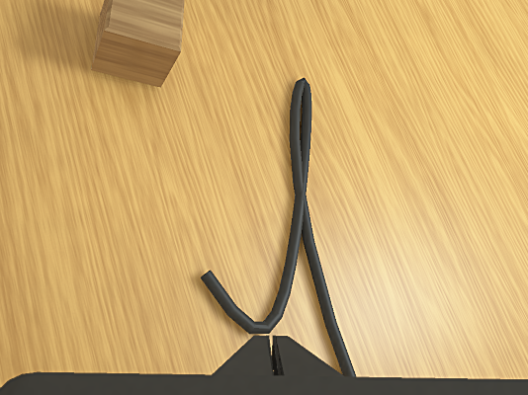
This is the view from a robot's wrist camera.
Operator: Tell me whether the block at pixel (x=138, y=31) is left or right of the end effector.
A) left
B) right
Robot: A)
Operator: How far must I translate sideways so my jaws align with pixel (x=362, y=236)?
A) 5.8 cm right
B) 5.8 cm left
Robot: A)
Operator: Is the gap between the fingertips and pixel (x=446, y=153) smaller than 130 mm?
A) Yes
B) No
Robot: B)
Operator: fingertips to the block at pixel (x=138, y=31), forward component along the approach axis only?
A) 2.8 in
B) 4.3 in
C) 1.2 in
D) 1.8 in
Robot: B)
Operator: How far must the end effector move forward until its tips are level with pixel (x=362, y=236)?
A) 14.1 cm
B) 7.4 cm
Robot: A)
